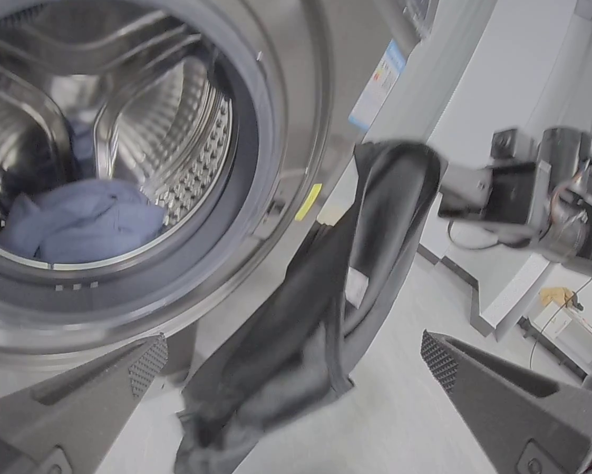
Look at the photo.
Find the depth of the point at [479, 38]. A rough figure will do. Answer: 68 in.
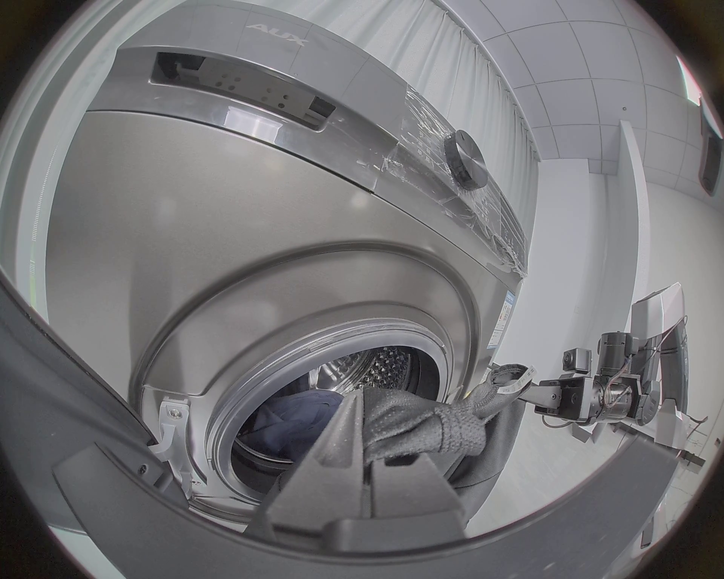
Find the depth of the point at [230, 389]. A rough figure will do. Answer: 5 in.
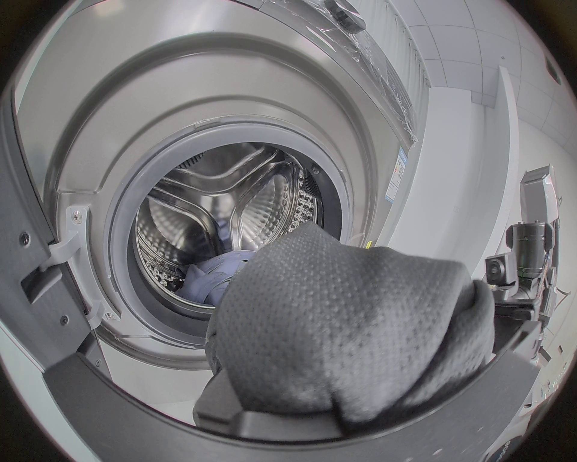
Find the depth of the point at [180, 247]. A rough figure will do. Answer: 16 in.
